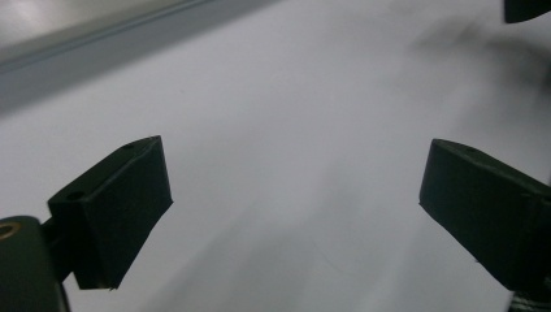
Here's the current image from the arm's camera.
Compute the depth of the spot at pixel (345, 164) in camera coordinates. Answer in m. 0.169 meters
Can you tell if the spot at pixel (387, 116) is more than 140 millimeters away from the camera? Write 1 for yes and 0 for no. 1
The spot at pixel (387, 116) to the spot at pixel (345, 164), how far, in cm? 5.9 centimeters
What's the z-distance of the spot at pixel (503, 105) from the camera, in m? 0.218 meters
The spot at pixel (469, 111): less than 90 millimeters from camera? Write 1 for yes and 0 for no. 0
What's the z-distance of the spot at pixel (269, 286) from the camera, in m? 0.122 meters
